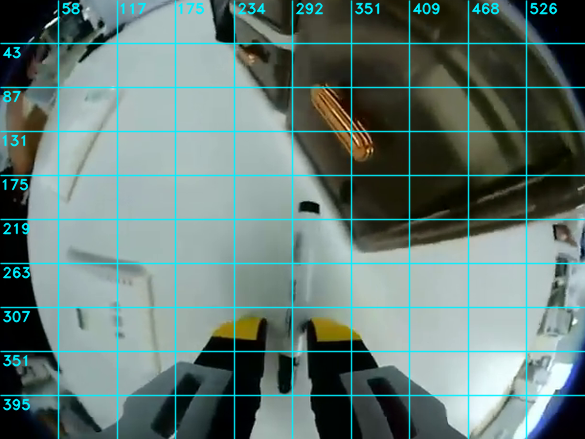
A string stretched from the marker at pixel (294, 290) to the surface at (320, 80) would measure 11.5 centimeters.
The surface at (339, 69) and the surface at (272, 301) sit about 12.8 centimeters from each other.
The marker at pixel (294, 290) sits 11.7 centimeters from the camera.
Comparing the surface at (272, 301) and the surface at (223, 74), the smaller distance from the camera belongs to the surface at (272, 301).
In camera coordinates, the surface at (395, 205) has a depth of 7.6 centimeters.
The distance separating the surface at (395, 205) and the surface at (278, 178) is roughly 8.2 centimeters.
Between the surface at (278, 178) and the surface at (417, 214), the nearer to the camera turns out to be the surface at (417, 214).
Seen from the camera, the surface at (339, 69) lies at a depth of 6.2 centimeters.
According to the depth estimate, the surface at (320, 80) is 7.7 centimeters from the camera.
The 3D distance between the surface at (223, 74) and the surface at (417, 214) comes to 20.3 centimeters.
